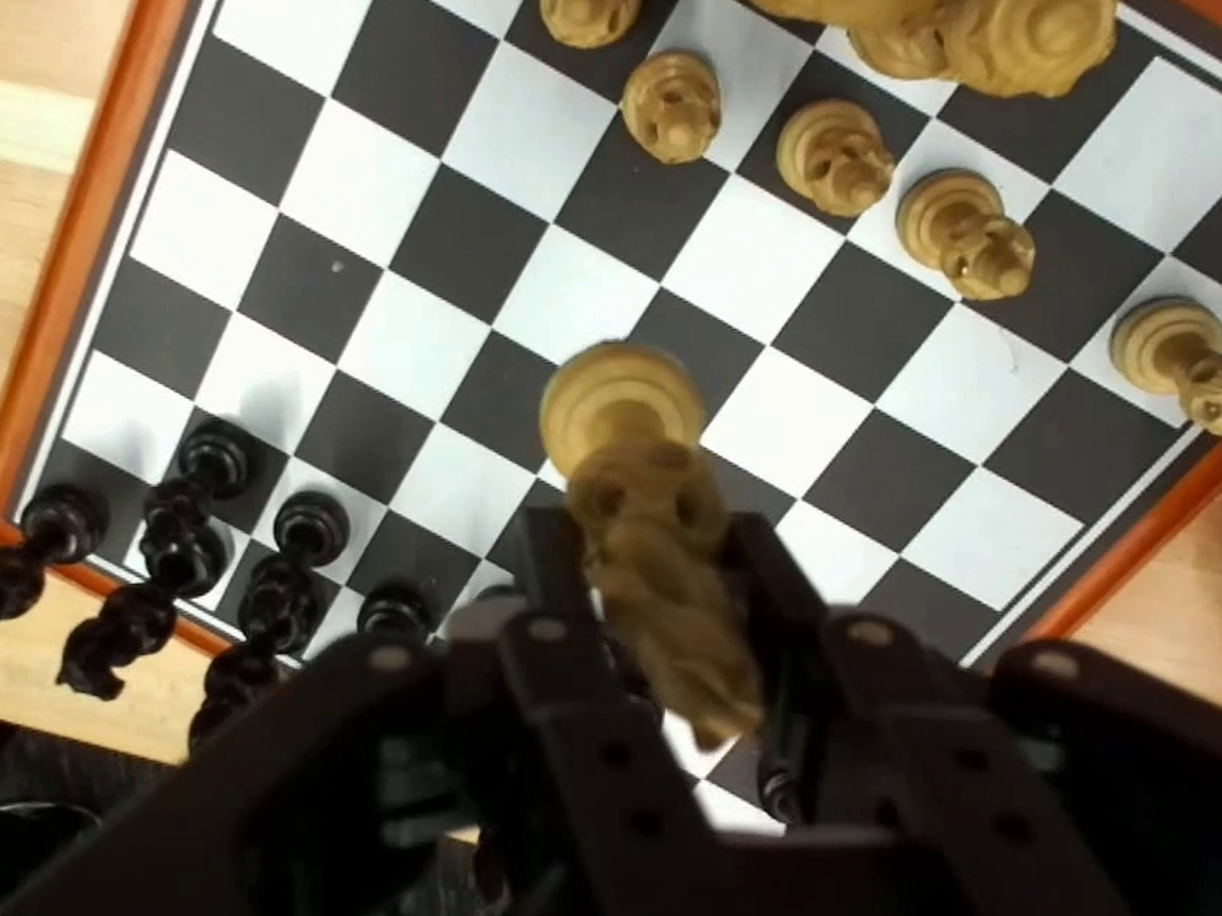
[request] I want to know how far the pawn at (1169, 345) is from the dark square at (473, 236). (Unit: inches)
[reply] The distance is about 8 in.
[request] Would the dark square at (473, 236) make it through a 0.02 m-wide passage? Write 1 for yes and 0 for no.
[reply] 0
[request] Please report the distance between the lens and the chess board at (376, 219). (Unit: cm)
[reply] About 34 cm from the camera.
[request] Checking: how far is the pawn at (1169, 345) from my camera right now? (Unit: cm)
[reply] About 30 cm.
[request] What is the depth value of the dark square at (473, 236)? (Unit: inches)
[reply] Roughly 13 in.
